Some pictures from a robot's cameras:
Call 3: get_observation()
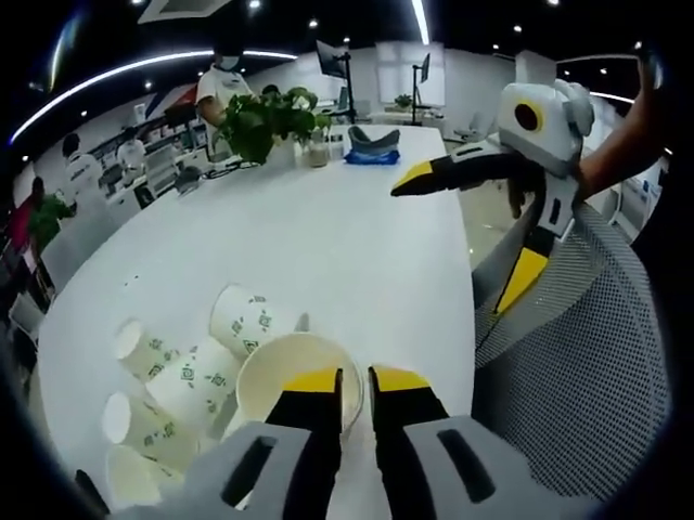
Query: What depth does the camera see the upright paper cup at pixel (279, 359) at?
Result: 13 centimetres
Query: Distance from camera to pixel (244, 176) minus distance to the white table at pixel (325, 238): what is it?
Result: 36 centimetres
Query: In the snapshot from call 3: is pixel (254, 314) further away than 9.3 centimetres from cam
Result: yes
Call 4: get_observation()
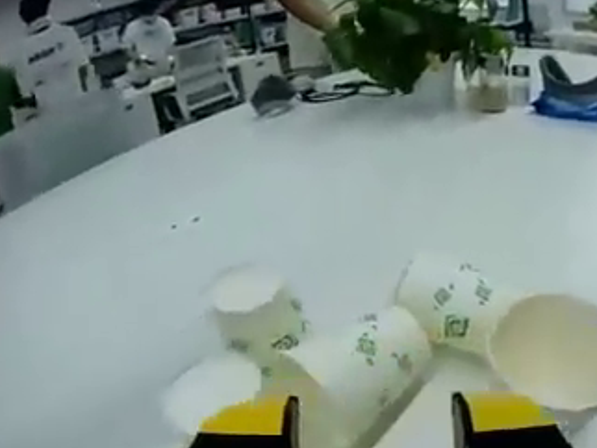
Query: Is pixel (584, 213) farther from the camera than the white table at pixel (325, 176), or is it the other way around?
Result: the white table at pixel (325, 176)
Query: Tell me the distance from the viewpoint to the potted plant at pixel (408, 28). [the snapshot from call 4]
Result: 65 centimetres
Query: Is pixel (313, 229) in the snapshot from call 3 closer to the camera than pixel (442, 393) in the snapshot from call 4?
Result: no
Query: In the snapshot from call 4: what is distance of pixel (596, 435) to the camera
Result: 17 centimetres
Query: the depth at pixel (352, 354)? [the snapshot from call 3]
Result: 22 centimetres
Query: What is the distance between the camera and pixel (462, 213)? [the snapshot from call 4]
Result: 42 centimetres
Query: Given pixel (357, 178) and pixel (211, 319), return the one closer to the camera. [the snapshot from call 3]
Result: pixel (211, 319)
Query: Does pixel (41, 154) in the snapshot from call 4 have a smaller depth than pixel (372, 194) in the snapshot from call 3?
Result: no
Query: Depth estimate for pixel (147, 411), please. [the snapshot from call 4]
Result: 27 centimetres
